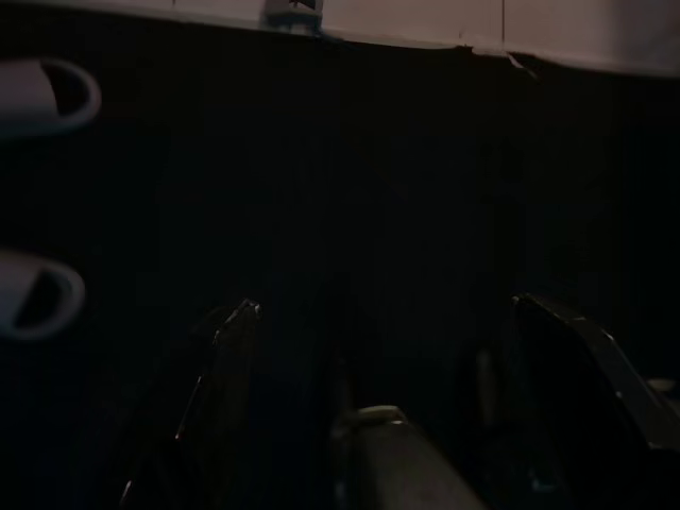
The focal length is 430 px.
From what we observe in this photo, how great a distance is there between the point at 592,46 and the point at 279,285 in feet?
2.346

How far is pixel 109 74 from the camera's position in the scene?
0.584 metres

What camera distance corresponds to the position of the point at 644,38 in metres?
0.804

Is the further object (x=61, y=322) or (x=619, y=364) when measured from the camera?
(x=61, y=322)

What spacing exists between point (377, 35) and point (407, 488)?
691mm

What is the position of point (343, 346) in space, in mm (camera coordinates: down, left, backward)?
(127, 3, -586)

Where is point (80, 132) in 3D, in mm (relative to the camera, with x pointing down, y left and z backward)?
(-161, 353, -567)

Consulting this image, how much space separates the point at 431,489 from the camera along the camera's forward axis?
0.584ft

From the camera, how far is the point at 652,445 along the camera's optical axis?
0.064m

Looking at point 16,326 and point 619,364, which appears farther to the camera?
point 16,326

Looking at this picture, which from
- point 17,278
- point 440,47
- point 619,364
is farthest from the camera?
point 440,47

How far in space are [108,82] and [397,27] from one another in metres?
0.457

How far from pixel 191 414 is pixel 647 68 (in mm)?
1001

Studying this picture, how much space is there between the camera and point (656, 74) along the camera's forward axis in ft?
2.609

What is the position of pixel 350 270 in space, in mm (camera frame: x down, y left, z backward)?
(24, -6, -611)

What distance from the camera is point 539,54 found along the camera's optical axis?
76.4 centimetres

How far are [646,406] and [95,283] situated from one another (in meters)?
0.607

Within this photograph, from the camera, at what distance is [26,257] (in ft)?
1.741

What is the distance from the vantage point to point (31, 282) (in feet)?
1.695

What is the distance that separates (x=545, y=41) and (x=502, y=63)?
4.19 inches

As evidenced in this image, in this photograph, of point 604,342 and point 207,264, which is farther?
point 207,264

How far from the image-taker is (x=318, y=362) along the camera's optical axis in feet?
1.889

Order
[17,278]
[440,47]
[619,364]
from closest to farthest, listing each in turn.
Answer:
[619,364] → [17,278] → [440,47]
